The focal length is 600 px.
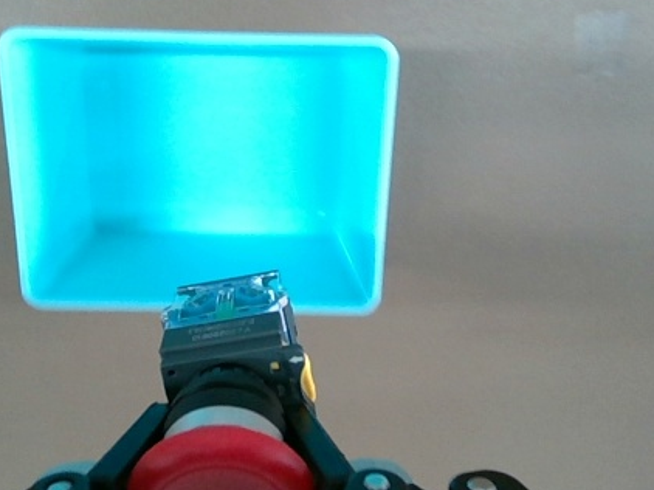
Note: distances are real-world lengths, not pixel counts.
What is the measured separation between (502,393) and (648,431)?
0.301 ft

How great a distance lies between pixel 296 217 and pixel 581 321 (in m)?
0.17

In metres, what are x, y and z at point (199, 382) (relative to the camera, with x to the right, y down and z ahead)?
(-0.031, 0.033, 0.143)

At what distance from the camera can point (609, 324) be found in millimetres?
344

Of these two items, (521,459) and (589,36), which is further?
(521,459)

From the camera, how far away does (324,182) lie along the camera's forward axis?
30.3cm

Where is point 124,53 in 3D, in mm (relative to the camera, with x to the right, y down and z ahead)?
(-95, -90, 270)

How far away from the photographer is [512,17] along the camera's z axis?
11.17 inches

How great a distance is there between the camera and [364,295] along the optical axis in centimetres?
25.0

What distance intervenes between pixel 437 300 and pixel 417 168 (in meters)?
0.07

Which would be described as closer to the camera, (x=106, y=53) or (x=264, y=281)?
(x=264, y=281)

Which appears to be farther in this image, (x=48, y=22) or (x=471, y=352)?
(x=471, y=352)

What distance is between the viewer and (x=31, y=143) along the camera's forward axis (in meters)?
0.23

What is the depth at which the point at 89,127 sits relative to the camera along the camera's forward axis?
282mm

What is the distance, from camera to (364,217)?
0.25 m

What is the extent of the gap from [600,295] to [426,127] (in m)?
0.13

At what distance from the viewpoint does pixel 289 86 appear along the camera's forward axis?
0.28 meters
